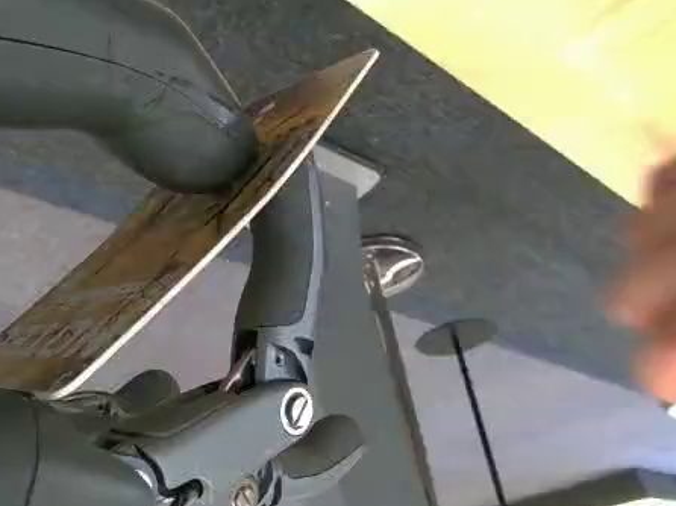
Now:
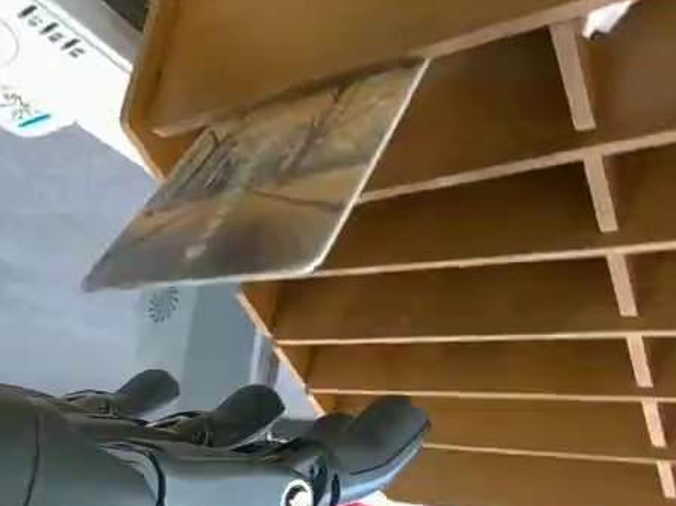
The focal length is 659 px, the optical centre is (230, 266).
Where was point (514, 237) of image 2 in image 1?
out of view
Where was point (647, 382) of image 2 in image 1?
out of view
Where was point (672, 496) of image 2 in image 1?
out of view
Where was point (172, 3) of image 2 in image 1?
out of view
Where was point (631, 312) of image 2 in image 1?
out of view
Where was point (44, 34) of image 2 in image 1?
out of view
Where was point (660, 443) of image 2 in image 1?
out of view
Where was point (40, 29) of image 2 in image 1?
out of view
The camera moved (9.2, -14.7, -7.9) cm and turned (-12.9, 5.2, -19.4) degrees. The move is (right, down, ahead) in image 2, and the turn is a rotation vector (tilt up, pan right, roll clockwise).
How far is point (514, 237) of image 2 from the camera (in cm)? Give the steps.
Match in image 1: out of view, so can't triangulate
Depth by eye ~ 14.8 cm
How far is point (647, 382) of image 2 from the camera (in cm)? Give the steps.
Match in image 1: out of view, so can't triangulate
Depth by eye ~ 16.1 cm
